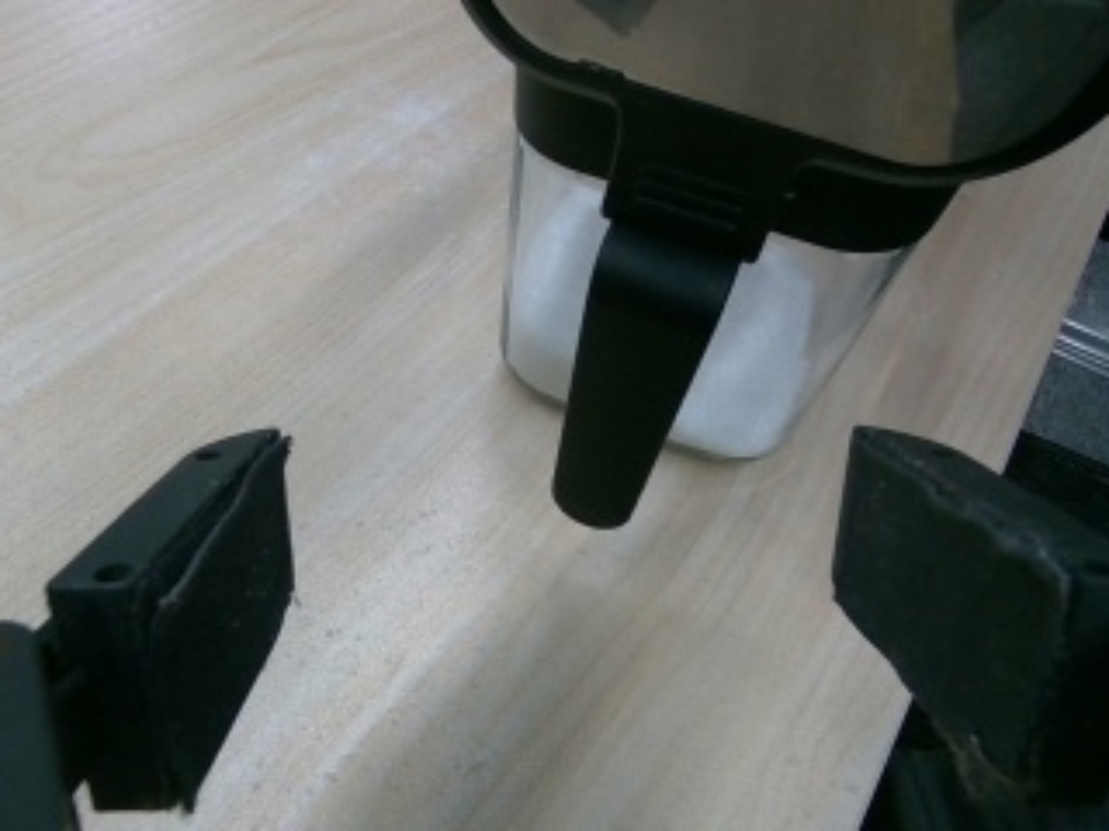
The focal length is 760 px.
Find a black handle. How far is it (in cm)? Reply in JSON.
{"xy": [660, 278], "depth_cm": 10.0}
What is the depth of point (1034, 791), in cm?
6.8
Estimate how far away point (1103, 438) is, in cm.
92.9
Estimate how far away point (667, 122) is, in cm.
9.2
